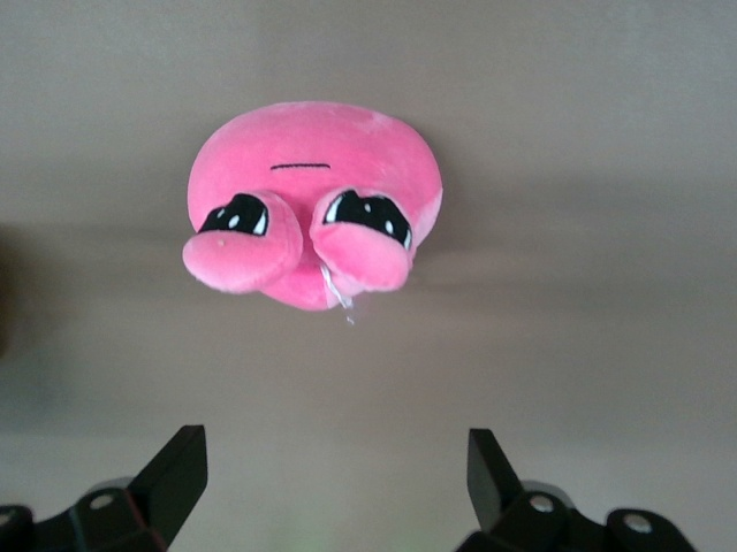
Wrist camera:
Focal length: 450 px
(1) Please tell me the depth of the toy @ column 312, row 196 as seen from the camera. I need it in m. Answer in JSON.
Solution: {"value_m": 0.256}
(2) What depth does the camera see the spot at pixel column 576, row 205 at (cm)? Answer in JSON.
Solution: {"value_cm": 40.3}
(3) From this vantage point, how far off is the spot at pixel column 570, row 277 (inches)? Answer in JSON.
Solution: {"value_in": 16.9}
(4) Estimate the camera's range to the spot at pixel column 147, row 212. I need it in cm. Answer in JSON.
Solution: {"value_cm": 41.7}
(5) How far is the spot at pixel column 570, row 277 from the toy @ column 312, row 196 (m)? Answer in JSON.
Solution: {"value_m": 0.289}
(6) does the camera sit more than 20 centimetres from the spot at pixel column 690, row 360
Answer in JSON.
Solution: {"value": true}
